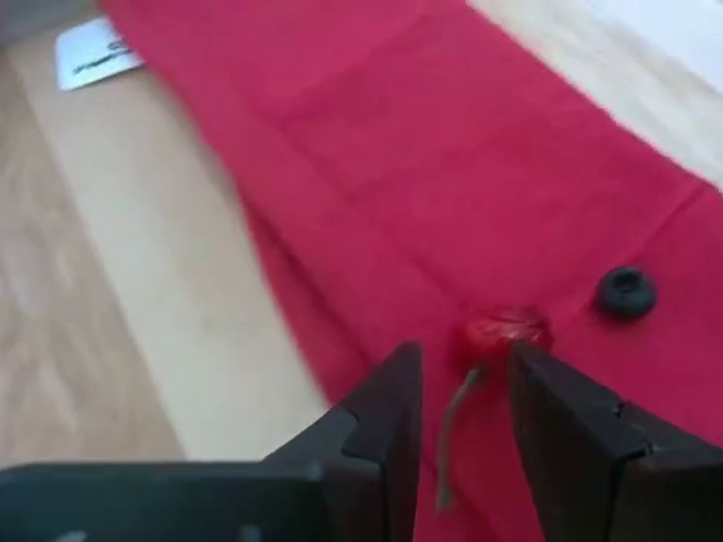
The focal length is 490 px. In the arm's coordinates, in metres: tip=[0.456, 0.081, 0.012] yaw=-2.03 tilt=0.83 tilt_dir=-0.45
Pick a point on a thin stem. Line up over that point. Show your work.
Thin stem: at (475, 374)
Going straight down, the gripper lands at: (461, 377)
Error right in the image ~ 0.003 m
Error up in the image ~ 0.001 m
Image right, in the arm's axes = (cos(yaw), sin(yaw)) = (cos(-2.03), sin(-2.03)) = (-0.443, -0.896)
Image up, in the arm's axes = (-sin(yaw), cos(yaw)) = (0.896, -0.443)
Move = error right * image right + error up * image up = 0.003 * (-0.443, -0.896) + 0.001 * (0.896, -0.443) = (0.000, -0.003) m
Goal = tip + move = (0.456, 0.081) + (0.000, -0.003) = (0.456, 0.078) m
Distance to move = sqrt(0.000**2 + (-0.003)**2) = 0.003 m
Lined up already (within 0.02 m)? 0.003 < 0.02, so yes
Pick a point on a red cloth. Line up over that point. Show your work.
Red cloth: at (452, 193)
Going straight down, the gripper lands at: (461, 377)
Error right in the image ~ -0.001 m
Error up in the image ~ 0.060 m
Image right, in the arm's axes = (cos(yaw), sin(yaw)) = (cos(-2.03), sin(-2.03)) = (-0.443, -0.896)
Image up, in the arm's axes = (-sin(yaw), cos(yaw)) = (0.896, -0.443)
Move = error right * image right + error up * image up = -0.001 * (-0.443, -0.896) + 0.060 * (0.896, -0.443) = (0.054, -0.026) m
Goal = tip + move = (0.456, 0.081) + (0.054, -0.026) = (0.510, 0.055) m
Distance to move = sqrt(0.054**2 + (-0.026)**2) = 0.060 m
Lined up already (within 0.02 m)? 0.060 >= 0.02, so no
